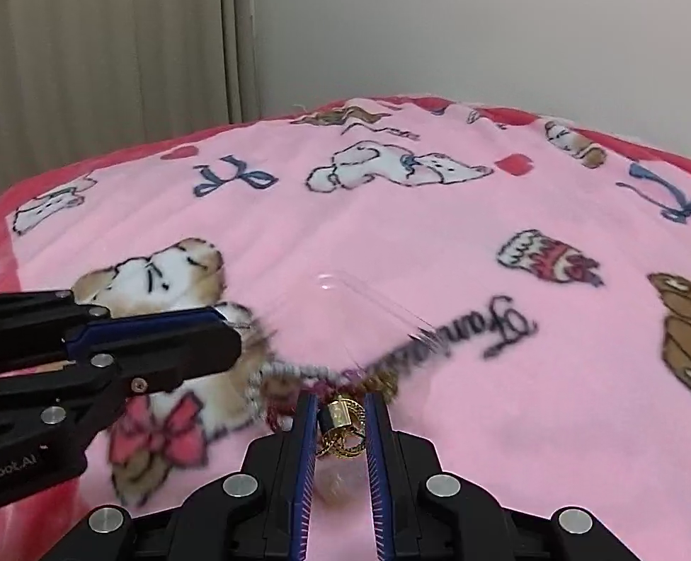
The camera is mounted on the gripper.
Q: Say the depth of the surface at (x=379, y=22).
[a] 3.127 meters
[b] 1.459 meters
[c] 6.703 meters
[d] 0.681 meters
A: [b]
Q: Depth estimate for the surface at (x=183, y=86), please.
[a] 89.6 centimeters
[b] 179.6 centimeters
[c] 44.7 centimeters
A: [b]
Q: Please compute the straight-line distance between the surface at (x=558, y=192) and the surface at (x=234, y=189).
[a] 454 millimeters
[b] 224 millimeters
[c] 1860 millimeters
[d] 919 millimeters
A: [a]
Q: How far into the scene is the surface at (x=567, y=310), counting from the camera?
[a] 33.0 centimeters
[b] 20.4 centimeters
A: [a]
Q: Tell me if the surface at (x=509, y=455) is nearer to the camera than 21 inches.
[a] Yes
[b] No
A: [a]
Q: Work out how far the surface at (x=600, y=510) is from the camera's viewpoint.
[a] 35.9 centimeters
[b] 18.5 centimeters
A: [b]
